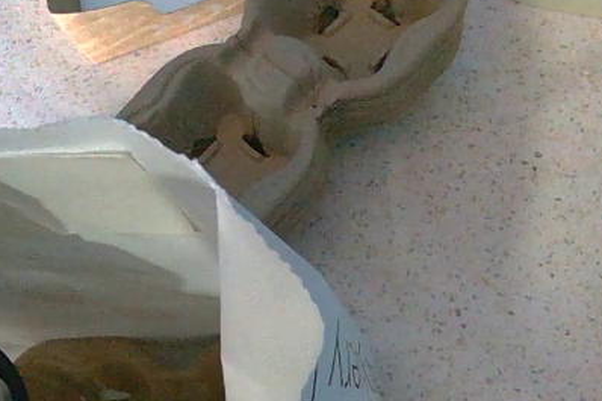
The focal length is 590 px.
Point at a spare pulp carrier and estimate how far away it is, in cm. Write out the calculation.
Position in the image: (301, 49)
Edges: (245, 0), (387, 120)
Size in pixels = √((387 − 245)² + (120 − 0)²) = 186 px
Actual size ≈ 10.1 cm
Distance = focal length × actual size / size in pixels = 590 × 10.1 / 186 = 32.0 cm
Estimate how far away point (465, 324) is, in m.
0.33
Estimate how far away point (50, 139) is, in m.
0.12
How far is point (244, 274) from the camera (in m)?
0.11
